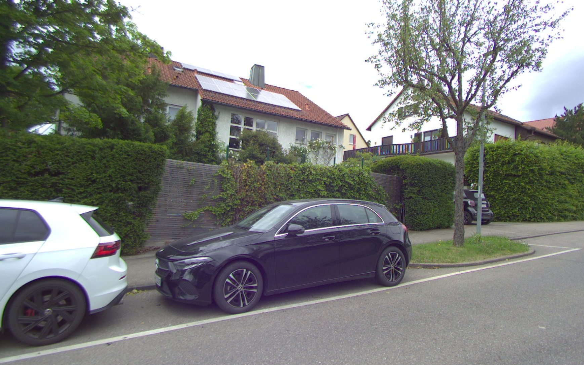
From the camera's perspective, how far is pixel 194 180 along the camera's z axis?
29.3ft

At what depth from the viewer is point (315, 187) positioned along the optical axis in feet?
35.3

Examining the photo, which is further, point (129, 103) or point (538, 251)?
point (129, 103)

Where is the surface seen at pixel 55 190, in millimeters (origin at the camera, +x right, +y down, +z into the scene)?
(-4865, 149, 6741)

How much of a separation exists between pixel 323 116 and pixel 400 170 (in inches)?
341

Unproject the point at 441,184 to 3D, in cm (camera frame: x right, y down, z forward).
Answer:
(584, 9, 1302)

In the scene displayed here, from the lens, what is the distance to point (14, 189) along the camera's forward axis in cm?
635

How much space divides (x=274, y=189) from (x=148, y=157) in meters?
3.84

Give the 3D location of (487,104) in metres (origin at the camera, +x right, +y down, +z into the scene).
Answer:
(5.29, -2.03, 9.05)

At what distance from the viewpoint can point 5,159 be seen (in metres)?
6.26

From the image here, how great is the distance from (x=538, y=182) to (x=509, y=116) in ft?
58.9

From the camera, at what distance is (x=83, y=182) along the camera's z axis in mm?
7152

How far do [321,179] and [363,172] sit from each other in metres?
1.73

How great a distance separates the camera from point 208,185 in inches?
358

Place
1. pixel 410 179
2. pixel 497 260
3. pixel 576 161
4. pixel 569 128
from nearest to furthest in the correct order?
pixel 497 260, pixel 410 179, pixel 576 161, pixel 569 128

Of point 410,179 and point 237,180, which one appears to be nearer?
point 237,180

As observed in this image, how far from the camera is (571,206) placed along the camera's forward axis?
18.4m

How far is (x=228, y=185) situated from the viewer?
925 centimetres

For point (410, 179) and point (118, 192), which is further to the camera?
point (410, 179)

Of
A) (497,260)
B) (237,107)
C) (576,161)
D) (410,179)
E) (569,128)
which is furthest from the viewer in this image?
(569,128)

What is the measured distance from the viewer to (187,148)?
15347mm

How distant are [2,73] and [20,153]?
175cm

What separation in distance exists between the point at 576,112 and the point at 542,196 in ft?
126
